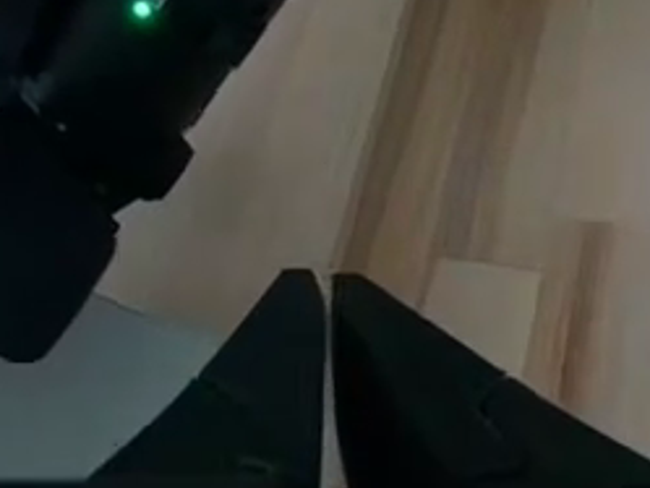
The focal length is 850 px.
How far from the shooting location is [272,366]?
7.8 cm

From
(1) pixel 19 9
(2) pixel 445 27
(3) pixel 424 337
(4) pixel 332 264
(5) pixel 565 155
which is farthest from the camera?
(2) pixel 445 27

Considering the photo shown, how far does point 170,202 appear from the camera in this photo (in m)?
0.36

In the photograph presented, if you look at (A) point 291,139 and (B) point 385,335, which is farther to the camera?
(A) point 291,139

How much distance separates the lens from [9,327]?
184 millimetres

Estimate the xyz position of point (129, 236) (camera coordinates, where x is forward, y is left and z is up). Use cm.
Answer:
(36.1, 8.5, 0.3)

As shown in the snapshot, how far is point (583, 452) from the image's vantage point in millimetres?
66

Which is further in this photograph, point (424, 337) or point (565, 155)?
point (565, 155)

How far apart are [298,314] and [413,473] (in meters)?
0.02

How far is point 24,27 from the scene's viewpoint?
195mm

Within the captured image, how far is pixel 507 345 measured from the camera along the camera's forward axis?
340 mm

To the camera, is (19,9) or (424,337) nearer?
(424,337)

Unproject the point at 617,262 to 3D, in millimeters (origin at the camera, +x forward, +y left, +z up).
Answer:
(344, -114, -6)

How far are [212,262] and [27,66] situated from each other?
15.5cm

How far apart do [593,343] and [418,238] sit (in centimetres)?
8.3

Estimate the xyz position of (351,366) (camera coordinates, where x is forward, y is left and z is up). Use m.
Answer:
(0.094, -0.003, -0.013)

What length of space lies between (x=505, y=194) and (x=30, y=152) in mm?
234

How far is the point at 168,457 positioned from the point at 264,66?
340 millimetres

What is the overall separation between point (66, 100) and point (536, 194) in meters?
0.23

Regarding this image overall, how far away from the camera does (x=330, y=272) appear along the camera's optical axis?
1.074 feet

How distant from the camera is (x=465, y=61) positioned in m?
0.41

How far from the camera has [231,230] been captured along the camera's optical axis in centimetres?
34.6

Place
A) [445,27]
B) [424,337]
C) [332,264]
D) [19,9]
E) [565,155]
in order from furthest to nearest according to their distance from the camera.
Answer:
[445,27] > [565,155] > [332,264] > [19,9] > [424,337]
